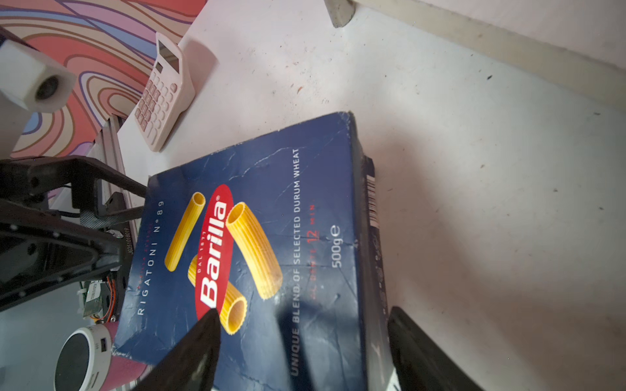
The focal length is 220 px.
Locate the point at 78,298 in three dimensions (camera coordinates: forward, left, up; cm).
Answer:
(35.9, 36.4, -16.0)

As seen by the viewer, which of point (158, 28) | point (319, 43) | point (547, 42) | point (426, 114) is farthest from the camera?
point (158, 28)

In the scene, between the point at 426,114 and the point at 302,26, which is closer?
the point at 426,114

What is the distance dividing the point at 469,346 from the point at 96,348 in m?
0.316

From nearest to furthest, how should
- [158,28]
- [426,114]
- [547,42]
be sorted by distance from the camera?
[547,42] → [426,114] → [158,28]

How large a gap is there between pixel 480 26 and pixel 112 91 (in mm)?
595

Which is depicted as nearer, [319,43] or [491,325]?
[491,325]

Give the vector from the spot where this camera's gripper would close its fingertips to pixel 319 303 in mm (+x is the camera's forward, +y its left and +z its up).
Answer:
(7, -10, 3)

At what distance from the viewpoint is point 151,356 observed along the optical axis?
15.1 cm

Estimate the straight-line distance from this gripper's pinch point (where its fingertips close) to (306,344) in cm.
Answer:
1.5

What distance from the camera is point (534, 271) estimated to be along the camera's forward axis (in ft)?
0.400

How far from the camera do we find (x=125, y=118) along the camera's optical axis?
0.491m

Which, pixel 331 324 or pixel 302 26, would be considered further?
pixel 302 26

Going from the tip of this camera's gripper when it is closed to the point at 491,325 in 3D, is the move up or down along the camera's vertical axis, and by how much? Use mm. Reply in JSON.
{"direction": "down", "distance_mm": 20}

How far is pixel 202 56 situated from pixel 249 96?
15.1 cm

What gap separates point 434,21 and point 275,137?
0.357ft

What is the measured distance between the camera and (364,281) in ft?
0.324

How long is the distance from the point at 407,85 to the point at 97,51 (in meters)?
0.532

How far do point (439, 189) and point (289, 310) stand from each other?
0.125 metres

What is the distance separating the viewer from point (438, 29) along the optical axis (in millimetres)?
124

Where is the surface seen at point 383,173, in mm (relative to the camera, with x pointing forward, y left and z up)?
(173, -66, 16)

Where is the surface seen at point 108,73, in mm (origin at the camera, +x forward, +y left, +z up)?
(427, 373, 222)

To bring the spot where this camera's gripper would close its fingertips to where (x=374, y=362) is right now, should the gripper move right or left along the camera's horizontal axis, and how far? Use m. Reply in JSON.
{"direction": "right", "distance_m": 0.034}

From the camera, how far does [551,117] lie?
0.437ft

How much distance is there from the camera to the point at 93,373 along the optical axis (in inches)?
8.13

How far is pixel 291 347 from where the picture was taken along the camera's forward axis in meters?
0.103

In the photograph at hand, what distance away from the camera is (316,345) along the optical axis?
0.098 m
